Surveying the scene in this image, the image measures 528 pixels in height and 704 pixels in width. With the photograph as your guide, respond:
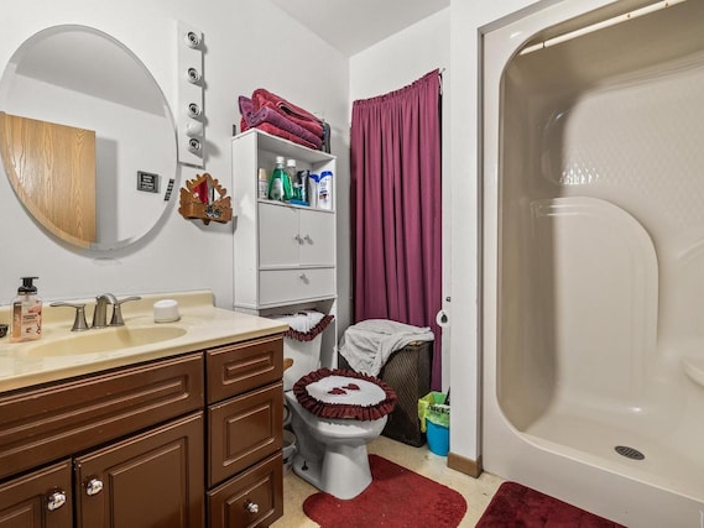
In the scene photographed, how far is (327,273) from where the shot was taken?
2.03 metres

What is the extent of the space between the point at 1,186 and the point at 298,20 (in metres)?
1.73

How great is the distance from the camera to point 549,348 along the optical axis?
6.61 feet

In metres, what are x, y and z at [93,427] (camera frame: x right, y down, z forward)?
(-0.62, 0.39, 0.82)

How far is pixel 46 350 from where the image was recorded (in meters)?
1.01

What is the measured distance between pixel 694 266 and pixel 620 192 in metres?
0.47

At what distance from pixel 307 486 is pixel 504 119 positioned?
1896mm

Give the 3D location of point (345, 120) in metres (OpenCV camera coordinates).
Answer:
(-0.05, -0.98, 2.41)

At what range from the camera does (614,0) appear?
1.32 meters

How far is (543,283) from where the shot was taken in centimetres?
203

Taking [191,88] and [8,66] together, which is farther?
[191,88]

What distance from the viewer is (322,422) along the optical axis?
1.45 meters

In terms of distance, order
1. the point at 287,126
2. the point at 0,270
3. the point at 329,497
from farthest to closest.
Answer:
the point at 287,126 > the point at 329,497 > the point at 0,270

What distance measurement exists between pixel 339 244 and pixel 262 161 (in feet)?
2.47

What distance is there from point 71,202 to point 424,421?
6.07 ft

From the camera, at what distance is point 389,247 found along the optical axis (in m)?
2.20

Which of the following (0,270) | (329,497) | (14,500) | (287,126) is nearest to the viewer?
(14,500)

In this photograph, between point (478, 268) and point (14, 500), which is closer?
point (14, 500)

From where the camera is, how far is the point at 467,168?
1.64 meters

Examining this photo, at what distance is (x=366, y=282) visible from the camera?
2305 millimetres

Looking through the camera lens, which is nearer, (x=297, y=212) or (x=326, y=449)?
(x=326, y=449)

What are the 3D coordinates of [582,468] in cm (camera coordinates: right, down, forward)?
(90, 80, 141)

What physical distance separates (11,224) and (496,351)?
191 cm
